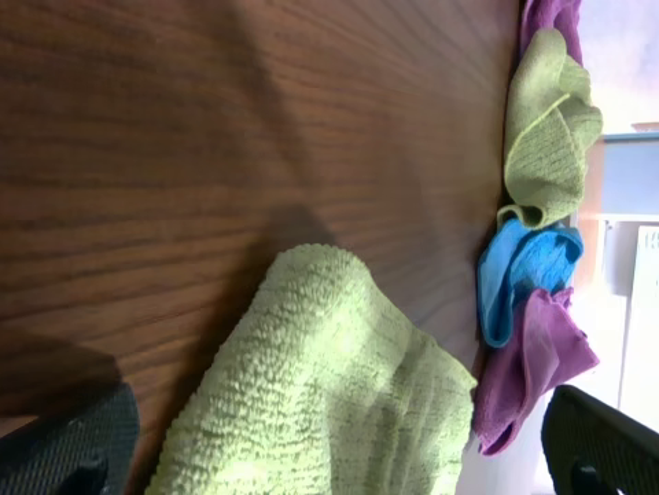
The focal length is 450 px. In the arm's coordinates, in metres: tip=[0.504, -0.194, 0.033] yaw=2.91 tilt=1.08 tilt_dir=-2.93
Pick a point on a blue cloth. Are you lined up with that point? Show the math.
Blue cloth: pixel (529, 256)
Where the gripper would land if lowered straight down: (213, 375)
Gap right in the picture ≈ 0.378 m
Gap up in the picture ≈ 0.006 m
Picture right, in the arm's axes = (cos(yaw), sin(yaw)) = (cos(2.91), sin(2.91)) = (-0.973, 0.230)
Picture up, in the arm's axes = (-sin(yaw), cos(yaw)) = (-0.230, -0.973)
Move = gap right × picture right + gap up × picture up = 0.378 × (-0.973, 0.230) + 0.006 × (-0.230, -0.973) = (-0.369, 0.081) m
Target = tip + move = (0.504, -0.194) + (-0.369, 0.081) = (0.135, -0.113) m
Length of the move = √((-0.369)² + 0.081²) = 0.378 m
Lined up (within 0.02 m)? 0.378 ≥ 0.02, so no
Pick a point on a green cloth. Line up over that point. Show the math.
Green cloth: pixel (553, 117)
Where the gripper would land if lowered straight down: (213, 375)
Gap right in the picture ≈ 0.363 m
Gap up in the picture ≈ 0.132 m
Picture right, in the arm's axes = (cos(yaw), sin(yaw)) = (cos(2.91), sin(2.91)) = (-0.973, 0.230)
Picture up, in the arm's axes = (-sin(yaw), cos(yaw)) = (-0.230, -0.973)
Move = gap right × picture right + gap up × picture up = 0.363 × (-0.973, 0.230) + 0.132 × (-0.230, -0.973) = (-0.384, -0.045) m
Target = tip + move = (0.504, -0.194) + (-0.384, -0.045) = (0.120, -0.239) m
Length of the move = √((-0.384)² + (-0.045)²) = 0.387 m
Lined up already (within 0.02 m)? 0.387 ≥ 0.02, so no
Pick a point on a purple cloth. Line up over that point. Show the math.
Purple cloth: pixel (547, 355)
Where the gripper would land if lowered straight down: (213, 375)
Gap right in the picture ≈ 0.390 m
Gap up in the picture ≈ -0.090 m (measured parallel to the ground, though from here the point appears above the landing spot)
Picture right, in the arm's axes = (cos(yaw), sin(yaw)) = (cos(2.91), sin(2.91)) = (-0.973, 0.230)
Picture up, in the arm's axes = (-sin(yaw), cos(yaw)) = (-0.230, -0.973)
Move = gap right × picture right + gap up × picture up = 0.390 × (-0.973, 0.230) + (-0.090) × (-0.230, -0.973) = (-0.359, 0.177) m
Target = tip + move = (0.504, -0.194) + (-0.359, 0.177) = (0.145, -0.017) m
Length of the move = √((-0.359)² + 0.177²) = 0.400 m
Lined up already (within 0.02 m)? 0.400 ≥ 0.02, so no
